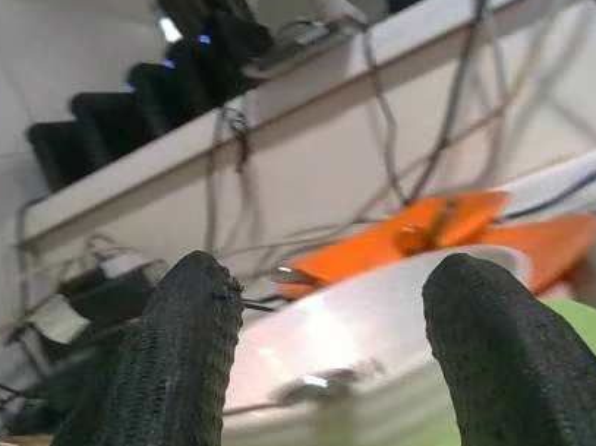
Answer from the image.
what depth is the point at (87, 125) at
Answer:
77.8 cm
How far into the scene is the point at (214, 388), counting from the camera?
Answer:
7.7 cm
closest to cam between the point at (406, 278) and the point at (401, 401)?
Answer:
the point at (401, 401)
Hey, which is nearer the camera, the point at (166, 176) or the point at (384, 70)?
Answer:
the point at (384, 70)
